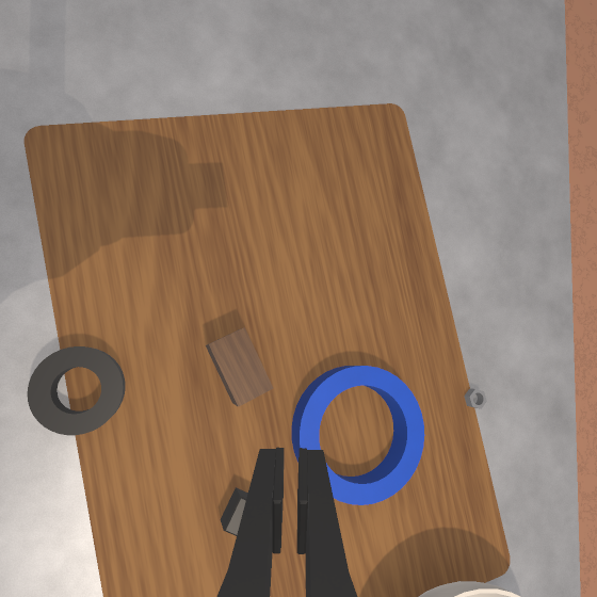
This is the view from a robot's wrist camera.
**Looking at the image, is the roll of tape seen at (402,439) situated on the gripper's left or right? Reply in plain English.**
Aligning the TCP with the roll of tape seen at (402,439) requires a shift to the right.

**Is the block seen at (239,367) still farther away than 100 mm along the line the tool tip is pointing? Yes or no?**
yes

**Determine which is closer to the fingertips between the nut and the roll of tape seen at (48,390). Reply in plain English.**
Checking the nut against the roll of tape seen at (48,390), the one nearer my gripper is the roll of tape.

